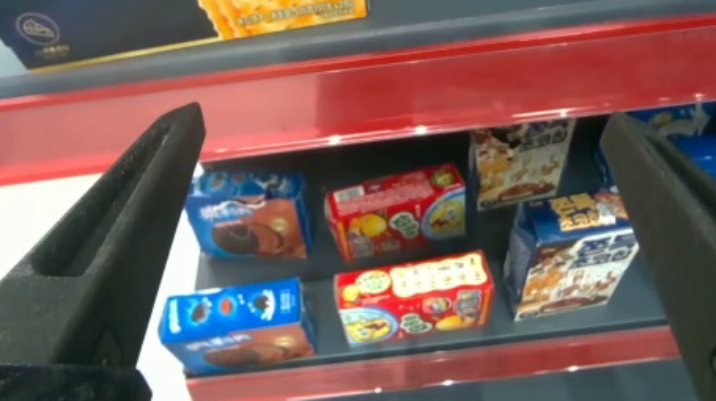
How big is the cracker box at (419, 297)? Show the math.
Actual size ≈ 13.8 cm
Edges: (340, 311), (491, 286)
Apparent size = √((491 − 340)² + (311 − 286)²) = 153 px
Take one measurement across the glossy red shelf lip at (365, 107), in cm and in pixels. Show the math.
Actual size ≈ 3.9 cm
Edges: (359, 56), (370, 140)
Apparent size = √((370 − 359)² + (140 − 56)²) = 85 px
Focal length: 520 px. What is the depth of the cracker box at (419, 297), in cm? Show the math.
Distance from the camera = focal length × actual size / apparent size = 520 × 13.8 / 153 = 46.9 cm
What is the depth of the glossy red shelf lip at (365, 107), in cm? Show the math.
Distance from the camera = focal length × actual size / apparent size = 520 × 3.9 / 85 = 23.9 cm
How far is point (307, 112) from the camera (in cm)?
23.2
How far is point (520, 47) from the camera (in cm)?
22.5
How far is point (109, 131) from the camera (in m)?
0.232
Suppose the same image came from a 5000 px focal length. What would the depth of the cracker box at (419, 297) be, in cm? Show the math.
Distance from the camera = focal length × actual size / apparent size = 5000 × 13.8 / 153 = 451.0 cm
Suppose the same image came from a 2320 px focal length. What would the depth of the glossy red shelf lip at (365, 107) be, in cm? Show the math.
Distance from the camera = focal length × actual size / apparent size = 2320 × 3.9 / 85 = 106.4 cm
